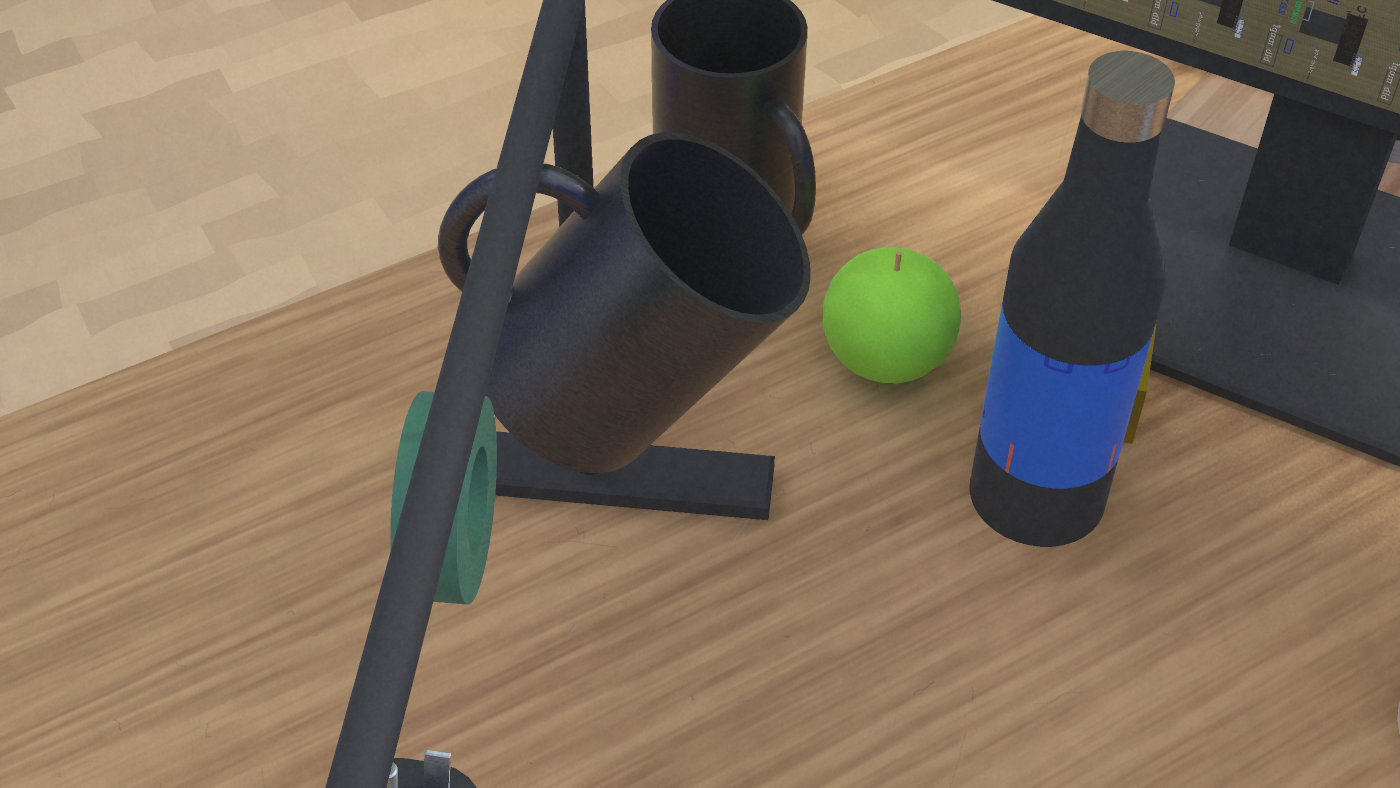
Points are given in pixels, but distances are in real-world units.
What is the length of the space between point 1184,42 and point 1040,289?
200 millimetres

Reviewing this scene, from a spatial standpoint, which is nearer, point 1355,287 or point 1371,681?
point 1371,681

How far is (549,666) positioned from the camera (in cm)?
76.0

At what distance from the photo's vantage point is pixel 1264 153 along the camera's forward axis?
867 mm

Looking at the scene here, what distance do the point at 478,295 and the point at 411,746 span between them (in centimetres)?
27.0

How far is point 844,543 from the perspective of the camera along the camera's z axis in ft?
2.634

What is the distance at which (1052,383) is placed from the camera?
2.389 ft

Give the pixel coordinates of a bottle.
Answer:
(1077, 319)

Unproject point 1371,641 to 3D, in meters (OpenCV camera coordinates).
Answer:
(0.278, 0.103, 0.771)

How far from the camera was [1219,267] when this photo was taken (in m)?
0.903

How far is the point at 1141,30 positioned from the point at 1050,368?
208mm

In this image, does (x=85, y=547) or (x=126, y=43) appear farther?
(x=126, y=43)

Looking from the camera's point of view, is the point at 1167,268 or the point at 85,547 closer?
the point at 85,547

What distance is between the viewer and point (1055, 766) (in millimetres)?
730

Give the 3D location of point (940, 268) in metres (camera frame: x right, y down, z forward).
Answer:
(0.109, -0.057, 0.845)

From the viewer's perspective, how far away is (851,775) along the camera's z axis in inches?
28.61

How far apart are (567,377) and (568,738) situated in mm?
183

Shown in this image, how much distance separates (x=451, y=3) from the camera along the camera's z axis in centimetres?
237.7
